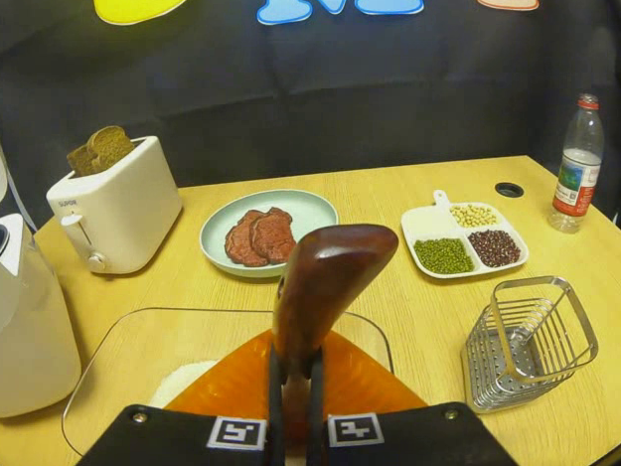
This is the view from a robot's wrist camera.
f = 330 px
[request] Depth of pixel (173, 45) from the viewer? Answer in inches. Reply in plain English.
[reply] The camera sees pixel (173, 45) at a depth of 20.8 in.
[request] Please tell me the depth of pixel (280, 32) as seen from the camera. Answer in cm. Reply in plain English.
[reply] The range from the camera to pixel (280, 32) is 51.9 cm.
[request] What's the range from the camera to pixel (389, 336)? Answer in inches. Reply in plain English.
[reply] The depth of pixel (389, 336) is 12.0 in.
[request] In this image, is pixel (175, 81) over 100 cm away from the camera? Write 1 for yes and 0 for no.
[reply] 0
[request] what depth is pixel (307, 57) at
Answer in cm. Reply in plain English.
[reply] The estimated depth of pixel (307, 57) from the camera is 55.2 cm.
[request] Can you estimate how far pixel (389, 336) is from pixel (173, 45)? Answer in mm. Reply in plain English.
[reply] The estimated distance from pixel (389, 336) to pixel (173, 45) is 725 mm.
